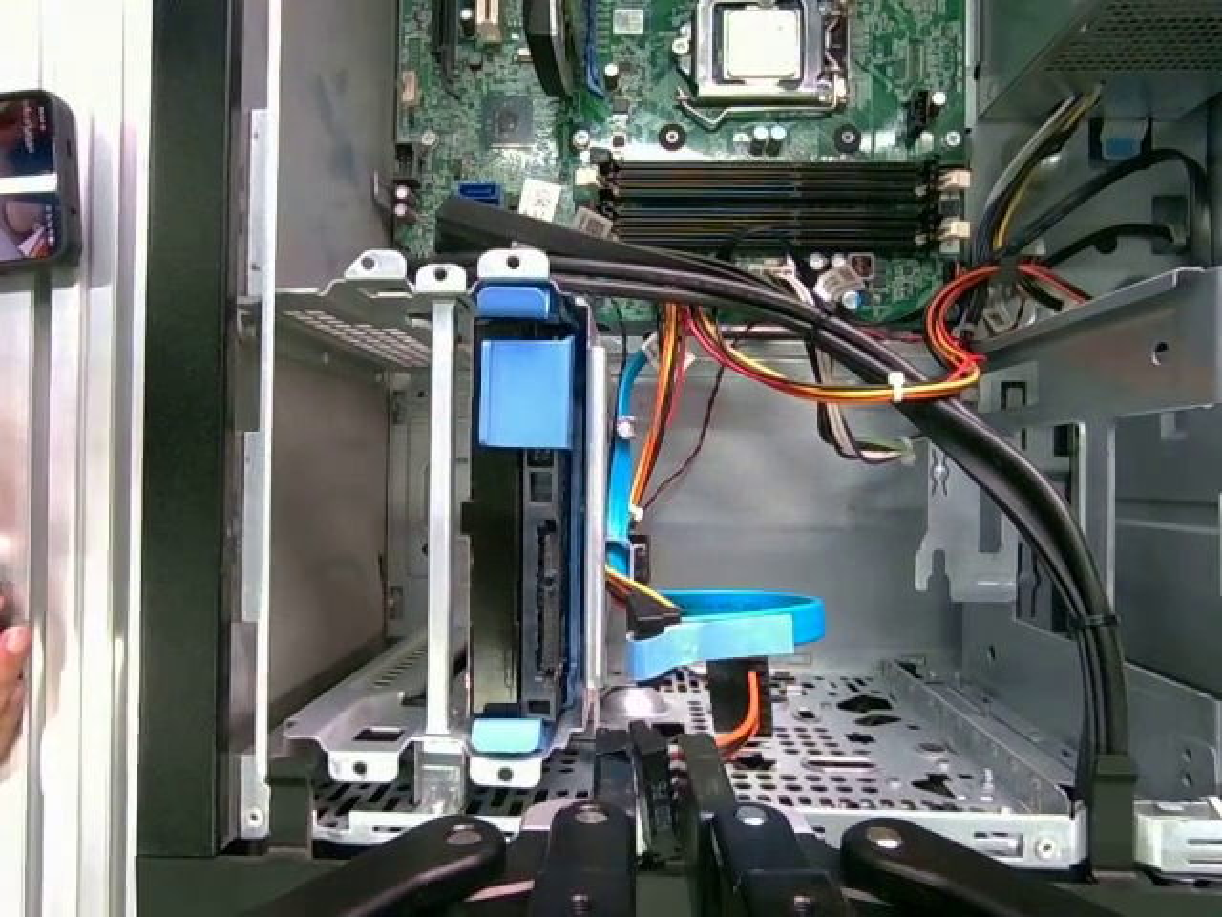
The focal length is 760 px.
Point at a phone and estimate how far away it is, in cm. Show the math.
Location: (41, 186)
Edges: (41, 90), (41, 268)
Span in the image = 268 - 90 = 178 px
Real span ≈ 8.0 cm
Depth = focal length * real span / span in the image = 760 * 8.0 / 178 = 34.2 cm
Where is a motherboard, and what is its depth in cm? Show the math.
Location: (753, 128)
Edges: (398, 161), (963, 161)
Span in the image = 963 - 398 = 565 px
Real span ≈ 24.1 cm
Depth = focal length * real span / span in the image = 760 * 24.1 / 565 = 32.4 cm
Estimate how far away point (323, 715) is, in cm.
20.3
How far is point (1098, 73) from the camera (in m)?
0.289
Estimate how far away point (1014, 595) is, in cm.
27.5
